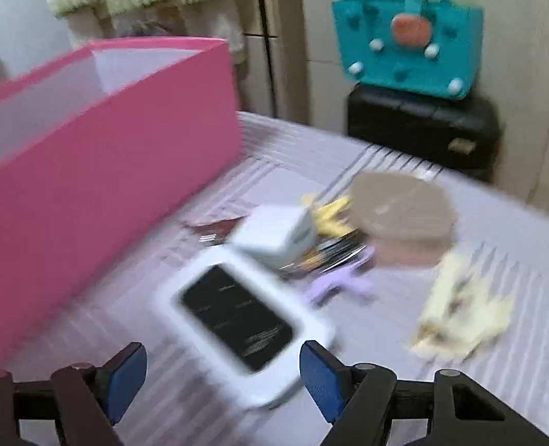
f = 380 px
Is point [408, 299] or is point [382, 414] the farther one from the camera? point [408, 299]
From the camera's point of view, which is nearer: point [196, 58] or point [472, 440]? point [472, 440]
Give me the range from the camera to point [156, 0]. 36.6 inches
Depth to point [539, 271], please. 8.7 inches
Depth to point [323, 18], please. 37.1 inches
